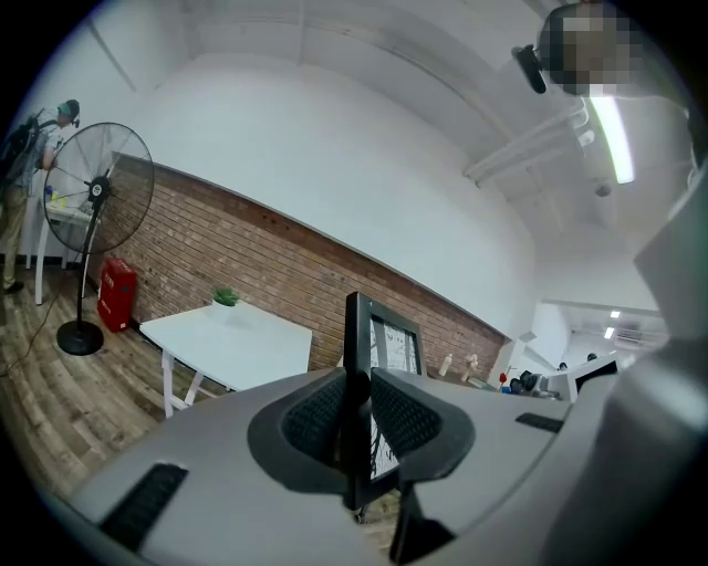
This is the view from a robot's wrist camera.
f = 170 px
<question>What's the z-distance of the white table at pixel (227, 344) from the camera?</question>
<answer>52.5 cm or so.</answer>
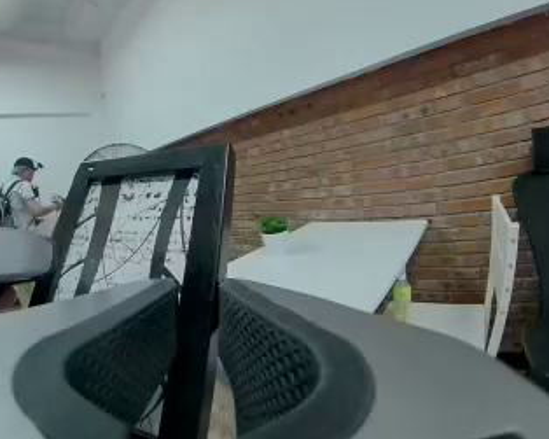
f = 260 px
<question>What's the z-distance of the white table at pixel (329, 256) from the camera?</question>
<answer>100.5 cm or so.</answer>
